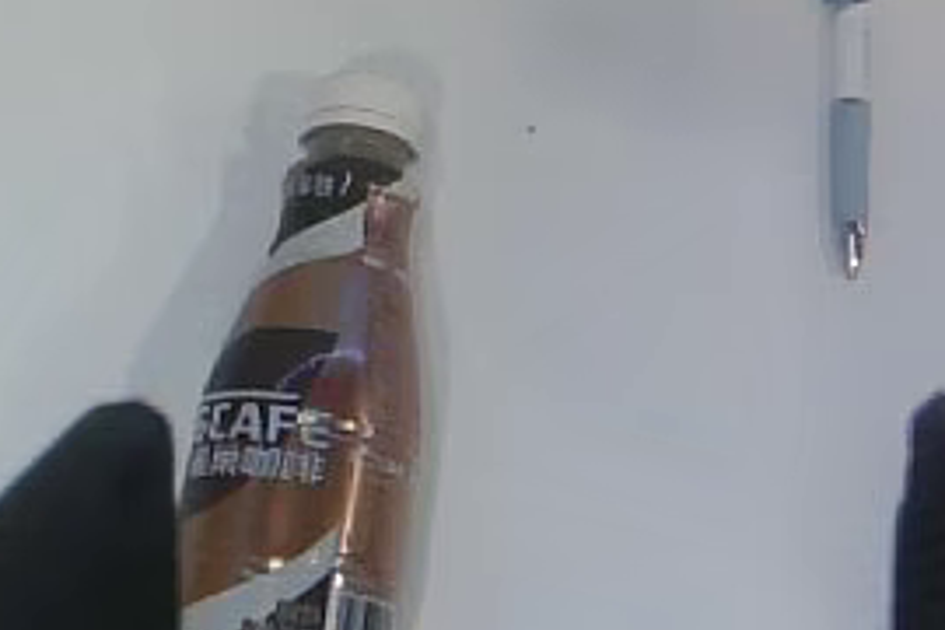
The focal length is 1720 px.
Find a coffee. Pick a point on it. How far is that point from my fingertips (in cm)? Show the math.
Where the fingertips would meet: at (542, 522), depth ≈ 12.0 cm
Coffee: at (306, 460), depth ≈ 41.8 cm
Forward = object depth - fingertip depth = 41.8 - 12.0 = 29.8 cm
Right of the fingertips ≈ -5.2 cm
Down from the fingertips ≈ 6.3 cm
Distance = √(forward² + right² + down²) = √(29.8² + (-5.2)² + 6.3²) = 30.9 cm
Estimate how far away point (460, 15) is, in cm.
52.8
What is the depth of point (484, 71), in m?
0.523
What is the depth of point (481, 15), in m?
0.529
